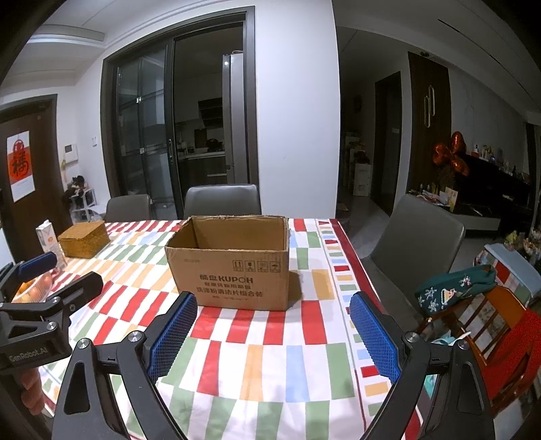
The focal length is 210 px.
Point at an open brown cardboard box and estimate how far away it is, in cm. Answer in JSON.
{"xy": [233, 264], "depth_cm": 35.2}
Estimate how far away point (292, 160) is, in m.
1.445
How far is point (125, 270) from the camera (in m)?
0.524
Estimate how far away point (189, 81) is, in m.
2.836
